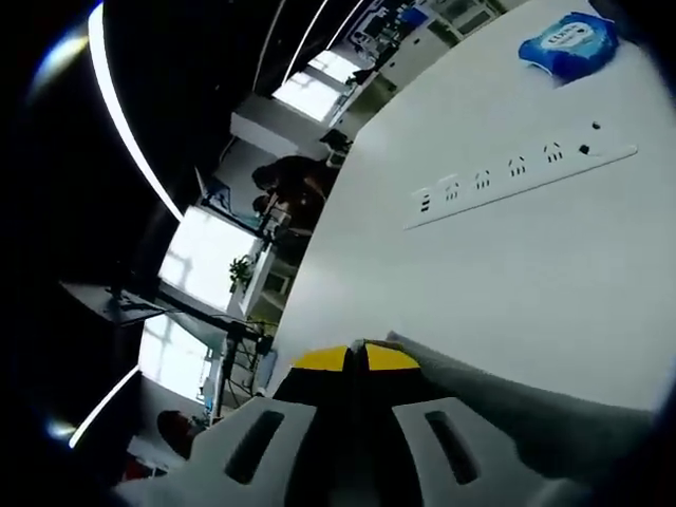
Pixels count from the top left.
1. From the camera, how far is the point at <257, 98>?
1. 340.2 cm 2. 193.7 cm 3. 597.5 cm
1.
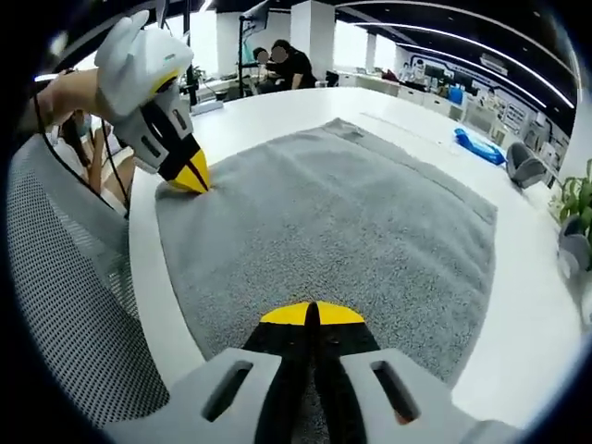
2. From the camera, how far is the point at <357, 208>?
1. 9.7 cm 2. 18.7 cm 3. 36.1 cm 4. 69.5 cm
2.
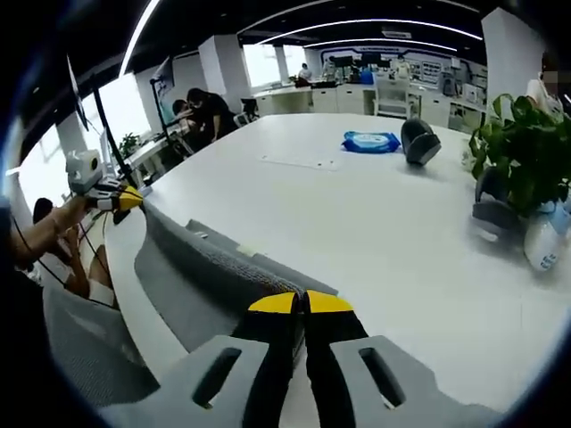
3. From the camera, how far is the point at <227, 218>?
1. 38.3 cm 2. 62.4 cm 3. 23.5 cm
1.
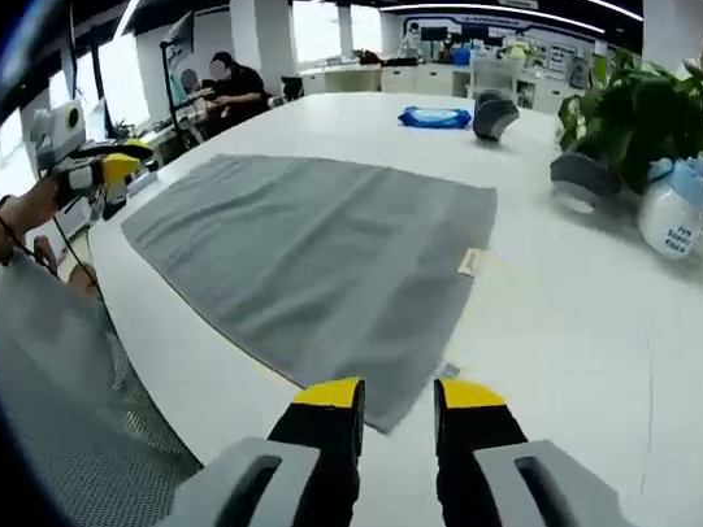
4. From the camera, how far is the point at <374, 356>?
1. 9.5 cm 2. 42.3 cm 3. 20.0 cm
3.
